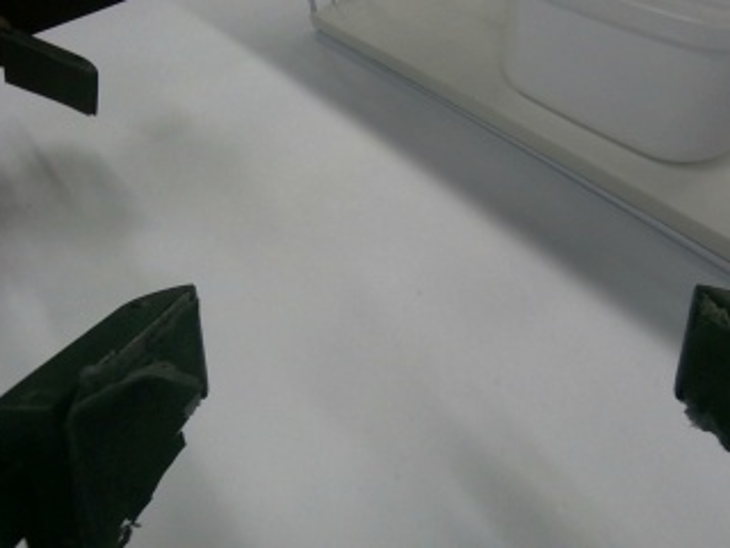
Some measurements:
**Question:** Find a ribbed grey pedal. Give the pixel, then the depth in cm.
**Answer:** I can't tell, because I don't see any ribbed grey pedal.

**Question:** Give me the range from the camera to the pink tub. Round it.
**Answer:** I can't answer that: there isn't a pink tub in the photo.

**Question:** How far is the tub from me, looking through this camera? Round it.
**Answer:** Estimated at 18 cm.

